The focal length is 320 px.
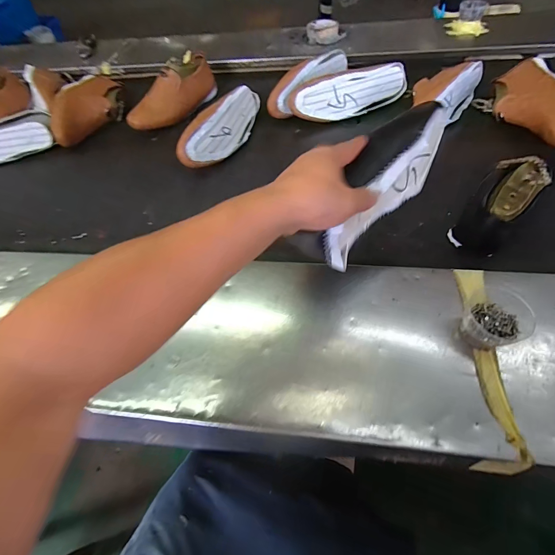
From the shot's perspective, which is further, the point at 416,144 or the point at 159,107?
the point at 159,107

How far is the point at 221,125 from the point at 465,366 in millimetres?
604

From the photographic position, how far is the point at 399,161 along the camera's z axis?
0.351 metres

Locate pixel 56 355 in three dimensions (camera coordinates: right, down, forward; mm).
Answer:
(-132, 46, 190)

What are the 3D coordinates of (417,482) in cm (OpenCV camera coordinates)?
(32.3, 47.4, 73.3)

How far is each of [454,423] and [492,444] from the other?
0.035 meters

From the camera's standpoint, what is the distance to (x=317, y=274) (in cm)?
43.3

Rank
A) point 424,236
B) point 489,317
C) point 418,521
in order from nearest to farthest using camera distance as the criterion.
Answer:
point 489,317 < point 424,236 < point 418,521

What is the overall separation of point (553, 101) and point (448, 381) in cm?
56.5

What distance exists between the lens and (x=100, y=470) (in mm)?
941

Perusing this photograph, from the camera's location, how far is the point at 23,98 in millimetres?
885

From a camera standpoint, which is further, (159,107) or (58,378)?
(159,107)

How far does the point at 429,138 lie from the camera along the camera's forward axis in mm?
373

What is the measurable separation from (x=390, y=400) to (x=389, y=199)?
8.88 inches

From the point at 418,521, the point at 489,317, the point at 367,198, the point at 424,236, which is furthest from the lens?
the point at 418,521

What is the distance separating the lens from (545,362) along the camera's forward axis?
352 millimetres

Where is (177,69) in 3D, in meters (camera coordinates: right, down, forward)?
(-0.235, -0.489, 0.747)

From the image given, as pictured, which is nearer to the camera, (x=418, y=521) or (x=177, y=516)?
(x=177, y=516)

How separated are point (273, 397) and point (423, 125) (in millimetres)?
352

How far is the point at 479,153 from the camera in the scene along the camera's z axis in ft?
2.016

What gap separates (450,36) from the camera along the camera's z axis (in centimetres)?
86.7

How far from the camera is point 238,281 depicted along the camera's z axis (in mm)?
443

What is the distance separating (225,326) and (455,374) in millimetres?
273
